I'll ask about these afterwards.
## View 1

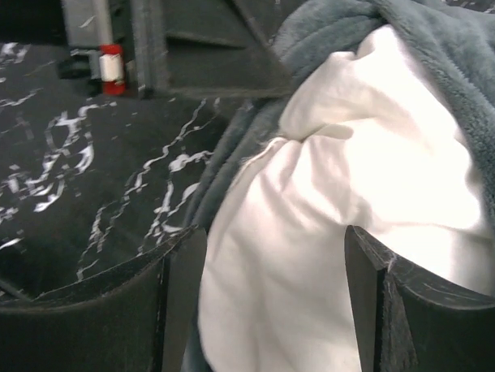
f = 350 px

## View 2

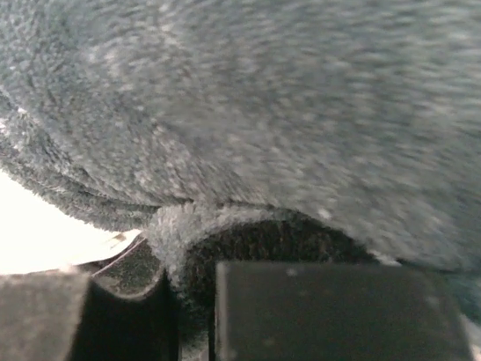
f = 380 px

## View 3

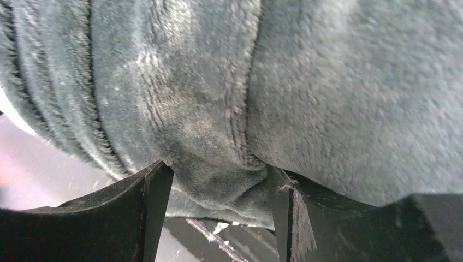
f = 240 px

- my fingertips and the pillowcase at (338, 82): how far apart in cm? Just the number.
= 8.8
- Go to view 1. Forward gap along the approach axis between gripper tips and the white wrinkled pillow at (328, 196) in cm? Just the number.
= 1.2
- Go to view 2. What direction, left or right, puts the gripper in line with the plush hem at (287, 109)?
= right
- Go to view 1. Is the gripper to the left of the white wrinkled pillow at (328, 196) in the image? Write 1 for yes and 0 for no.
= 1
